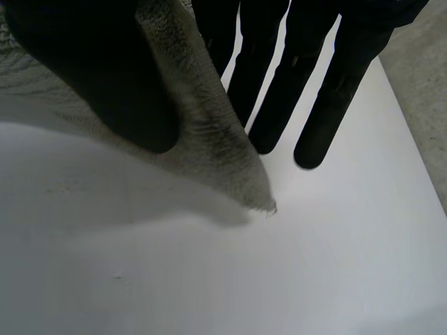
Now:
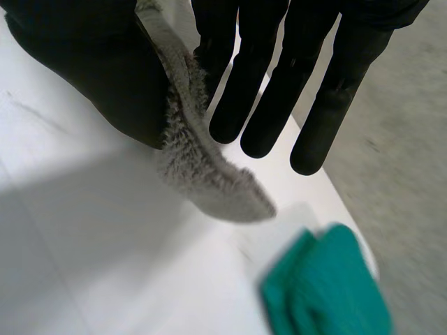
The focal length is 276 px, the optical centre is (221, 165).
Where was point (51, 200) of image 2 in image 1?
[164, 248]
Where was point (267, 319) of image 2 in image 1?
out of view
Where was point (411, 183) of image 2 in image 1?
out of view
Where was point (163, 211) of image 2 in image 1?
[283, 290]
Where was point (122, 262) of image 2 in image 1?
out of view
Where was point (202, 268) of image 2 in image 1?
out of view
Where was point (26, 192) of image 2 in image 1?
[140, 230]
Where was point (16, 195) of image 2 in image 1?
[130, 231]
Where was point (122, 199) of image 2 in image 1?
[242, 264]
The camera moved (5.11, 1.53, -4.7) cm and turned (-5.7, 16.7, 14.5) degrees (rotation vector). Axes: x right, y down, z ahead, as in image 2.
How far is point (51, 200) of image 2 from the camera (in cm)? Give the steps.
Same point in image 1: (164, 248)
Lens distortion: small
Without the rotation = (164, 248) rotated by (5.7, -16.7, -14.5) degrees = (98, 248)
Parallax in y = 248 - 200 = 48 px
Pixels from centre = 248 - 165 = 83 px
Depth = (focal length · move down - pixels from centre · move ahead) / parallax = (276 · 1.53 - 83 · (-4.7)) / 48 = (422.28 - (-390.1)) / 48 = 812.38 / 48 = 16.9 cm
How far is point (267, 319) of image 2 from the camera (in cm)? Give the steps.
Same point in image 1: out of view, so can't triangulate
Estimated depth ≈ 25.8 cm
